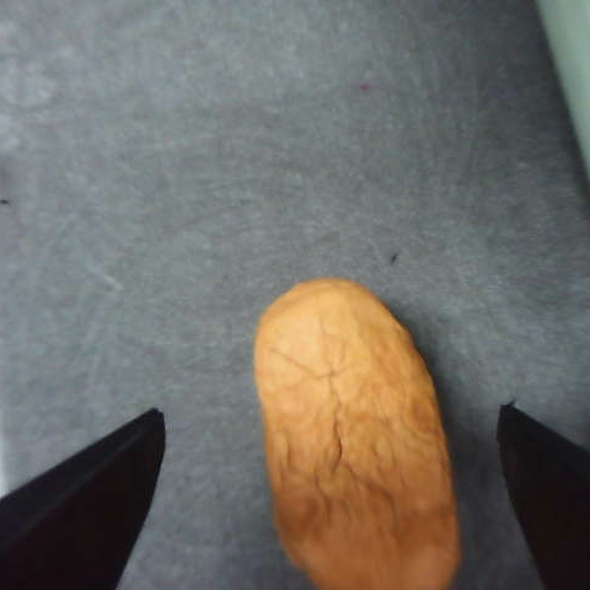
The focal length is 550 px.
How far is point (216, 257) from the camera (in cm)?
19.0
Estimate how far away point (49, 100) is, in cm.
19.9
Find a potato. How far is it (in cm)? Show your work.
Location: (358, 457)
Edges: (266, 449), (441, 425)
Size in pixels = √((441 − 266)² + (449 − 425)²) = 177 px
True size ≈ 4.7 cm
Depth = focal length × true size ÷ size in pixels = 550 × 4.7 ÷ 177 = 14.6 cm
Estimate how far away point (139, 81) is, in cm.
20.1
